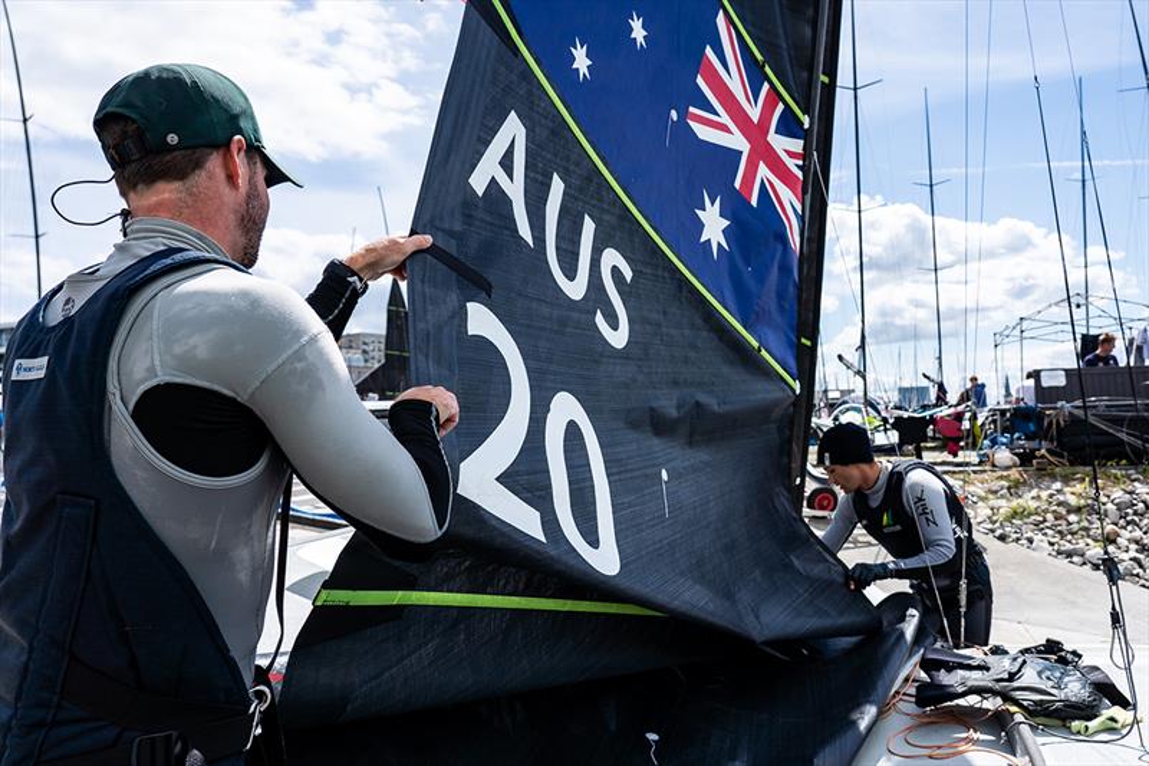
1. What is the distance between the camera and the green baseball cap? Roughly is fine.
5 ft
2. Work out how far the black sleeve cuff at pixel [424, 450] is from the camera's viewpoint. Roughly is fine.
5 ft
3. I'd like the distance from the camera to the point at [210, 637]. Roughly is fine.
4 ft
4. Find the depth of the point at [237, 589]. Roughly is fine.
5 ft
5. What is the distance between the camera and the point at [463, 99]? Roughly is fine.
7 ft
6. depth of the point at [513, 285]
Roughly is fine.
7 ft
